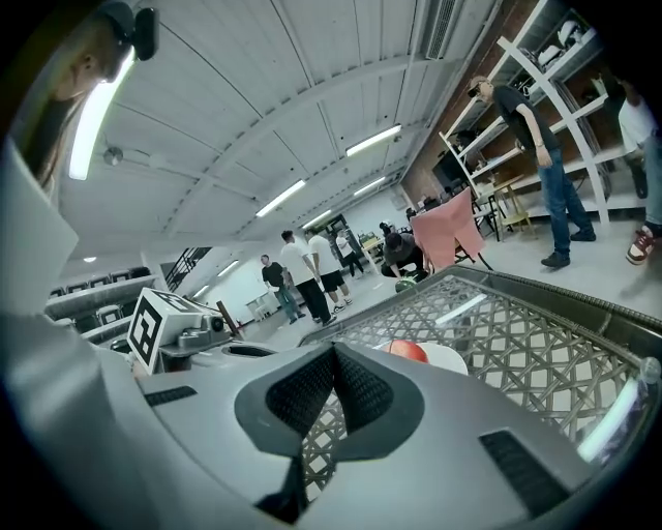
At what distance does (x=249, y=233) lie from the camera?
4.073 meters

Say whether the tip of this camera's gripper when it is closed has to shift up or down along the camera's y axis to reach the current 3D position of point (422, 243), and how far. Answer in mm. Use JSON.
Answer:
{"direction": "up", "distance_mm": 264}

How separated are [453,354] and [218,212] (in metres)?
3.865

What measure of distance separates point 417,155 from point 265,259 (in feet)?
17.839

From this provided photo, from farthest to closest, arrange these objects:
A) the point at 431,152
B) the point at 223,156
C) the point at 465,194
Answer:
the point at 431,152 → the point at 223,156 → the point at 465,194

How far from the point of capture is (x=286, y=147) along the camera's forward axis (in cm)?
222.0

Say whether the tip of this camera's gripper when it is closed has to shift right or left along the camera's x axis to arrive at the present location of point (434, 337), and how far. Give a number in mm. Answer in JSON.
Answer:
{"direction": "right", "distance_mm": 202}

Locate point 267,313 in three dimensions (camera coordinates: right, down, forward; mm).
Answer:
(-2252, 1629, 4932)

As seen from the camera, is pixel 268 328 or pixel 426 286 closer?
pixel 426 286

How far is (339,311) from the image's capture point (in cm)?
279.6

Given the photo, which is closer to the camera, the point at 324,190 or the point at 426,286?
the point at 426,286

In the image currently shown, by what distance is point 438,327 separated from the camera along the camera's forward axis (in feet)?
0.900

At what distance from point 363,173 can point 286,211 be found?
2681mm

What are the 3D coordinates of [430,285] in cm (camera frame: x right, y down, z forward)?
(30.7, 6.4, 44.8)

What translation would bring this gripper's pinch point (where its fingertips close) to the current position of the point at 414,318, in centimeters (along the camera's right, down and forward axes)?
(20.8, 8.1, 24.9)

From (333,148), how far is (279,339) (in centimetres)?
401.6

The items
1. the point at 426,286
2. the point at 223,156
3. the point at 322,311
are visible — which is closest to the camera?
the point at 426,286

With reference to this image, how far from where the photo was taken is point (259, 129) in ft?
4.943

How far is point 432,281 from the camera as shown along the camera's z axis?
0.460 meters

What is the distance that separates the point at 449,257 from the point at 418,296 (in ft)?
3.801

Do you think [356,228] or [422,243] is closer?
[422,243]

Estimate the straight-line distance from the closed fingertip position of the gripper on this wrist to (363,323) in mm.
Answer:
413

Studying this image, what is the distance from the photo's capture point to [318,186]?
3976 mm

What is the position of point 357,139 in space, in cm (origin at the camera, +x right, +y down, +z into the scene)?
(50.4, -270.8, 281.2)

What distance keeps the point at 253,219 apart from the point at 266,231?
2.582 feet

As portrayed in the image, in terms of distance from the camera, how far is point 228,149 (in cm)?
159.6

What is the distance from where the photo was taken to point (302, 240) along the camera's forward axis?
497.1 cm
